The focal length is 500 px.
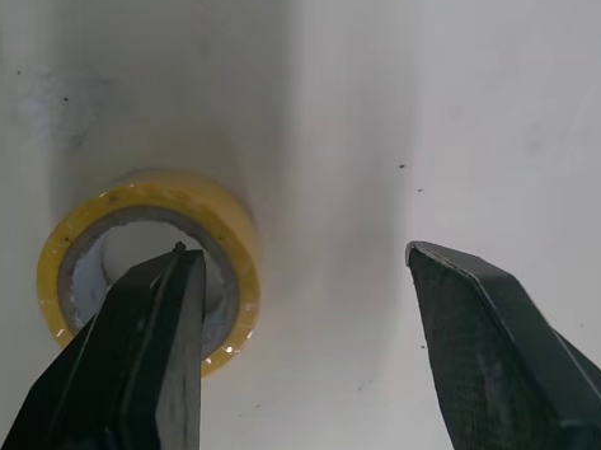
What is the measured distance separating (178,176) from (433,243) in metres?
0.054

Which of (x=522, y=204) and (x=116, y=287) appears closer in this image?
(x=116, y=287)

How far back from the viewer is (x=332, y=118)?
0.101m

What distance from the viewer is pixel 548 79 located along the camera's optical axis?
101mm

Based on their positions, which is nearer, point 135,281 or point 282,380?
point 135,281

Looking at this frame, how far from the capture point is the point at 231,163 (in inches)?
4.03

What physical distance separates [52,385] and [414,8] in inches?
3.51

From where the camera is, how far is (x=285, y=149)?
10.2 centimetres

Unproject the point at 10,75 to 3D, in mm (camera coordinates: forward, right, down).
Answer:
(98, -59, -30)

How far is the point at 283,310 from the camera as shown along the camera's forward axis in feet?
0.356

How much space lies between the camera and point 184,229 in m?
0.095

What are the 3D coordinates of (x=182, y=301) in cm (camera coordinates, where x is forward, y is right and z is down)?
(8.0, -1.9, 1.2)

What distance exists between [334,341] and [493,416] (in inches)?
1.75

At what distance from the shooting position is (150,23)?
0.315 ft

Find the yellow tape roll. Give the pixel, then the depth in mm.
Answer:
[215,215], 94 mm

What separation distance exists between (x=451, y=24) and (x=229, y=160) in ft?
0.168

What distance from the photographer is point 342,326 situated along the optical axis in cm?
11.0
